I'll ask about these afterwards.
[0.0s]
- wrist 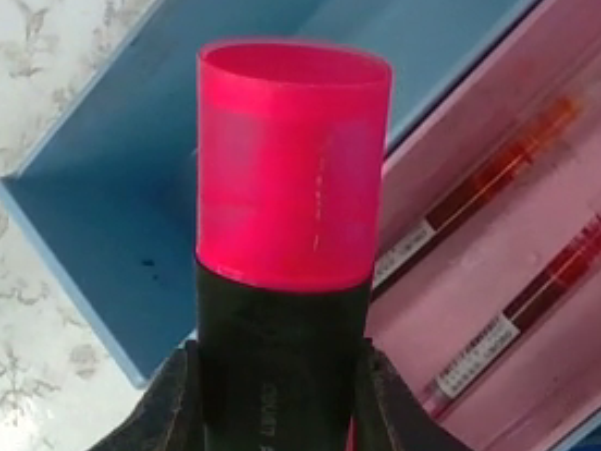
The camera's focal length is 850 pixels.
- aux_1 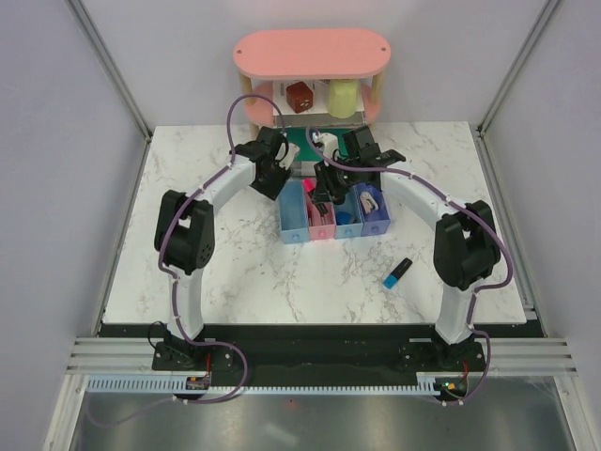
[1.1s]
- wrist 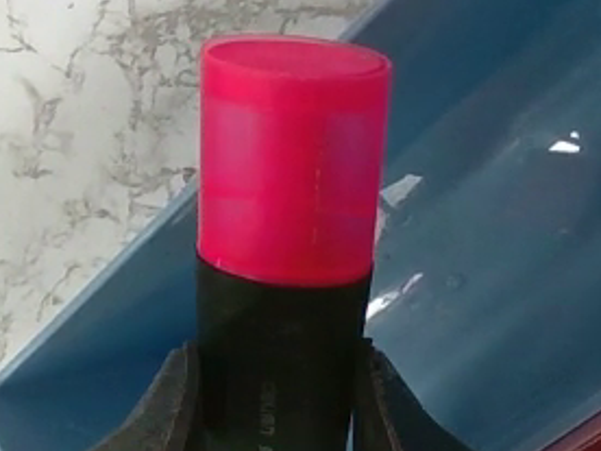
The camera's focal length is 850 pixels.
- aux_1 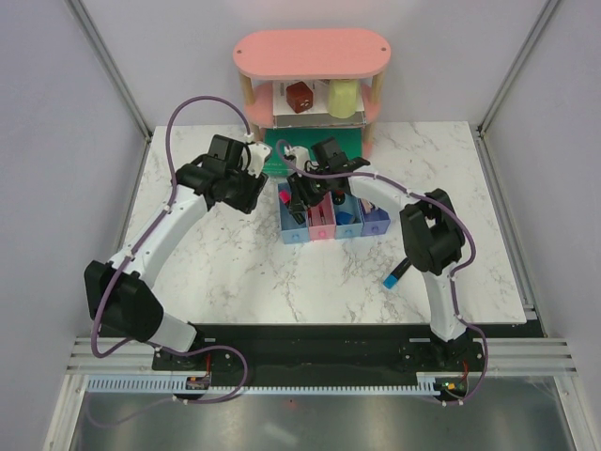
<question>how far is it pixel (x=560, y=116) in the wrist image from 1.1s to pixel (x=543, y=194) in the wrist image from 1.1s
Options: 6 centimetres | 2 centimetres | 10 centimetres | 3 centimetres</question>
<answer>2 centimetres</answer>
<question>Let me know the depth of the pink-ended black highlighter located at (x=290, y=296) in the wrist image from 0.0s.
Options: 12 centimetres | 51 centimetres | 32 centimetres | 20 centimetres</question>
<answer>12 centimetres</answer>
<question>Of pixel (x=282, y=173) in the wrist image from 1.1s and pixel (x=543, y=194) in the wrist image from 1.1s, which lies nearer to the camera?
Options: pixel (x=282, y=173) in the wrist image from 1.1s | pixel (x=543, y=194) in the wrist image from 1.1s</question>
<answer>pixel (x=282, y=173) in the wrist image from 1.1s</answer>
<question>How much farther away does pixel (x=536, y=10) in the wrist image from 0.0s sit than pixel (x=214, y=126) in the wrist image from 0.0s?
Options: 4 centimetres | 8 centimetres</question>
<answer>8 centimetres</answer>
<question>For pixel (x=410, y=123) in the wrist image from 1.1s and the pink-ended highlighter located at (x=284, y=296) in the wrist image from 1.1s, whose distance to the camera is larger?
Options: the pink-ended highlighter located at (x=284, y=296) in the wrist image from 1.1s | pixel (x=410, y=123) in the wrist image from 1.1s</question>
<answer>pixel (x=410, y=123) in the wrist image from 1.1s</answer>
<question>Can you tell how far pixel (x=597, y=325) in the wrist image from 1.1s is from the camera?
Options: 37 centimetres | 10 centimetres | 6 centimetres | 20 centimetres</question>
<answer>20 centimetres</answer>
